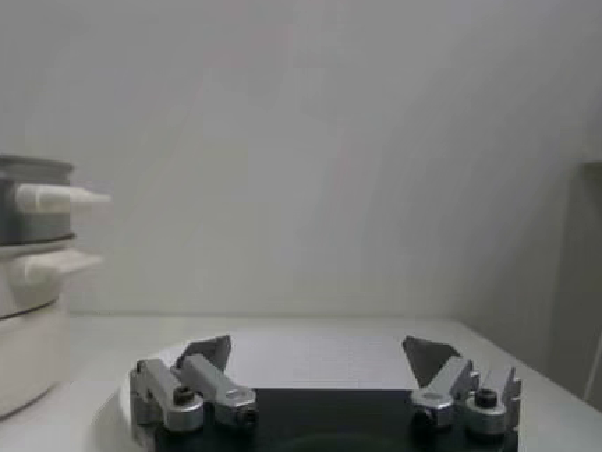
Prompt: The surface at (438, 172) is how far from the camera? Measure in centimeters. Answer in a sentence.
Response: The z-distance from the camera to the surface at (438, 172) is 75.9 centimeters.

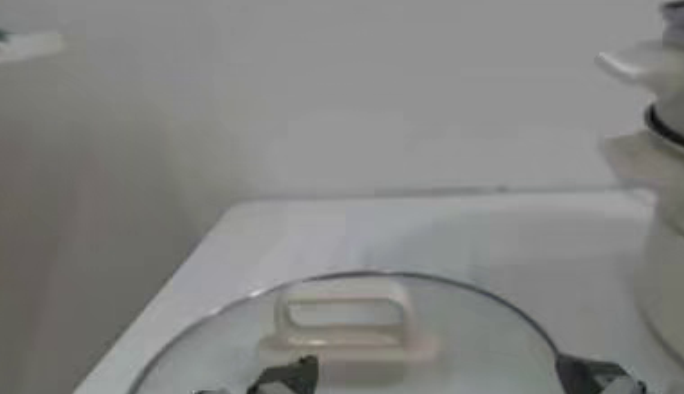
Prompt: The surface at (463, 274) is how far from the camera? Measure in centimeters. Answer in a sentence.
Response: The z-distance from the camera to the surface at (463, 274) is 50.8 centimeters.

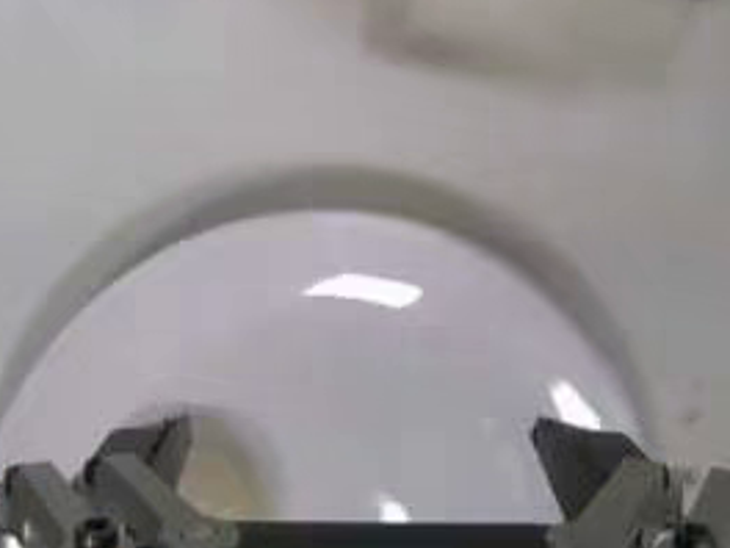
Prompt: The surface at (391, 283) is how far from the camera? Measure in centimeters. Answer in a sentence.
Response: The z-distance from the camera to the surface at (391, 283) is 43.0 centimeters.

